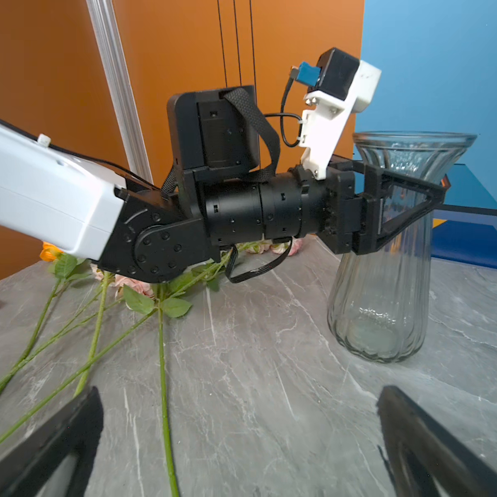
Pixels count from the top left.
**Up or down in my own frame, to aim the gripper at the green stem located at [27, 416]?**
down

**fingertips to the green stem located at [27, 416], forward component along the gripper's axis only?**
12.7 cm

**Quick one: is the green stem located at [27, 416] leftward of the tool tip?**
yes

